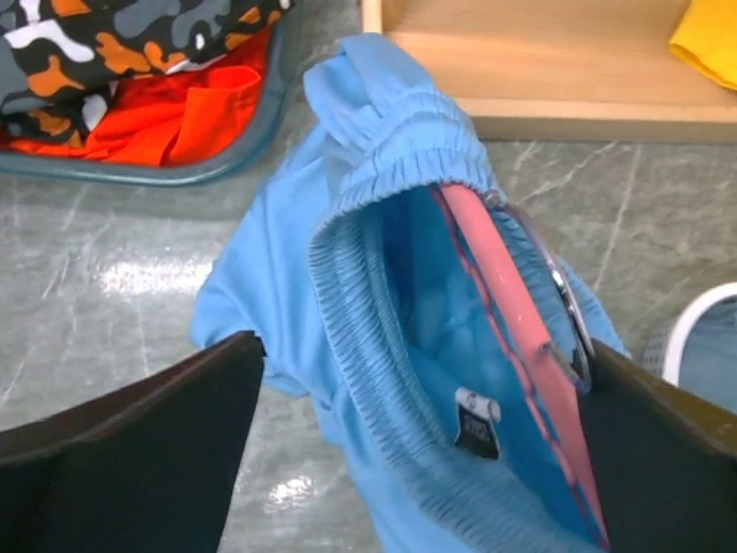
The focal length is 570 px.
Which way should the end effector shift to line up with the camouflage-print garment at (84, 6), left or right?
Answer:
Left.
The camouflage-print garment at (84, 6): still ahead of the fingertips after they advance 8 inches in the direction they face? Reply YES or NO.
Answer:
YES.
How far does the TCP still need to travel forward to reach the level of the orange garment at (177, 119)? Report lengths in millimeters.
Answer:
Around 263 millimeters.
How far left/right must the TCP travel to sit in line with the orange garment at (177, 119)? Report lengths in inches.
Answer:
Left by 7 inches.
